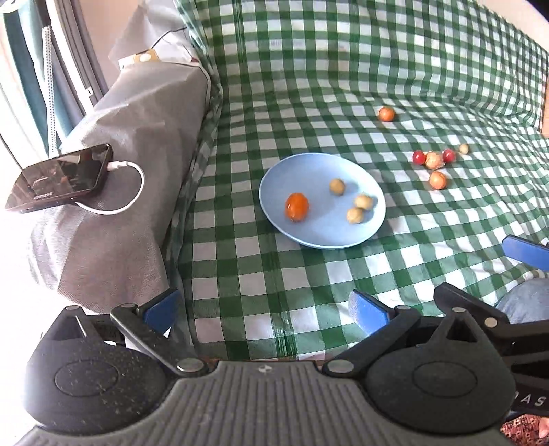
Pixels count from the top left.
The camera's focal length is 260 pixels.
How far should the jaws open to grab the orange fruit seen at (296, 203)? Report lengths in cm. 3.3 cm.
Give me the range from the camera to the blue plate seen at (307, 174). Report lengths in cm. 43.0 cm.
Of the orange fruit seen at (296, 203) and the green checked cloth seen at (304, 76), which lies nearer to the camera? The orange fruit.
